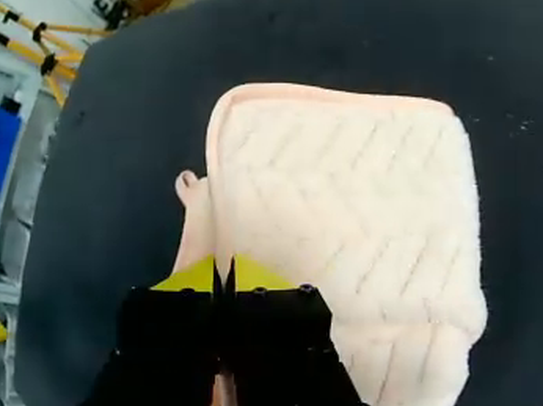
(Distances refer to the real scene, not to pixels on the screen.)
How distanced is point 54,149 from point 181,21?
0.31 meters

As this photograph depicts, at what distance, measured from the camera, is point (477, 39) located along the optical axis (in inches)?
7.24

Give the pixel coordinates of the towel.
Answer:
(346, 210)

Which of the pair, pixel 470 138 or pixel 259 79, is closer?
pixel 470 138

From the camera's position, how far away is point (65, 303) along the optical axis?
36.2 cm

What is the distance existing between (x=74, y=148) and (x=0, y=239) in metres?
1.66

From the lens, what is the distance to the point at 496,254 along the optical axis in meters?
0.17

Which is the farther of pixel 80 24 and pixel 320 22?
pixel 80 24

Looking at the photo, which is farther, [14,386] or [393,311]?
[14,386]

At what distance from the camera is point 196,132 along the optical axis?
0.30 m

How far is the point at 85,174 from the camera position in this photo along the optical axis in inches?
15.28

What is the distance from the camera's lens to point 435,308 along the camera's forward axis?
0.13 metres

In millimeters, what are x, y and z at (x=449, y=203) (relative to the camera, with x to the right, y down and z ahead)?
(90, 4, 151)

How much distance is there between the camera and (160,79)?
347mm

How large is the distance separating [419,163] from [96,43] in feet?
1.81

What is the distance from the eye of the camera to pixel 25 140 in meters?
1.51

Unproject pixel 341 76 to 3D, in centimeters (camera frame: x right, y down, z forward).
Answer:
(5.6, -9.5, 23.7)

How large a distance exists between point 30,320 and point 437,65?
0.62m
